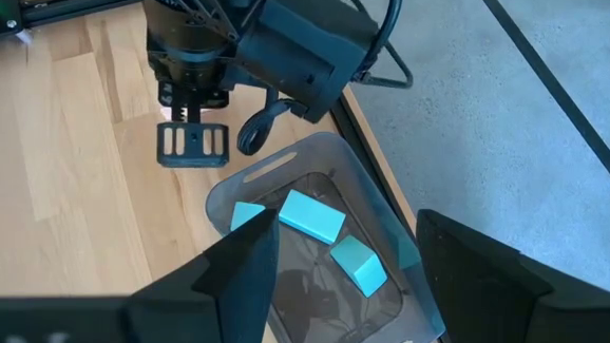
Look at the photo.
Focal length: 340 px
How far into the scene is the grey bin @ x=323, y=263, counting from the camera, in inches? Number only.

14.2

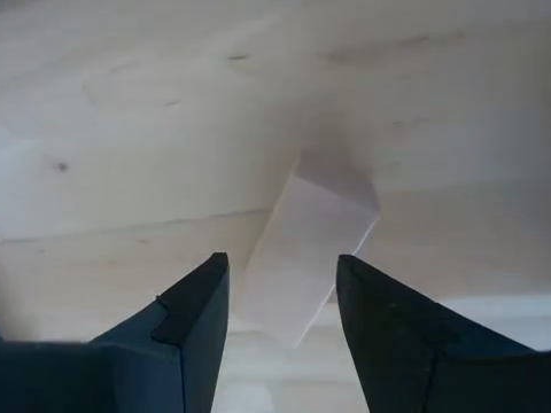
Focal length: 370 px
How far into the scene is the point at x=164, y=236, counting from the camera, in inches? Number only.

6.6

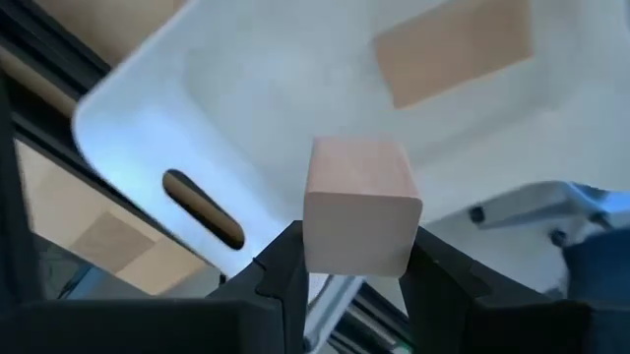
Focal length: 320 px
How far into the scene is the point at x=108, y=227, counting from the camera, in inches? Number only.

11.7

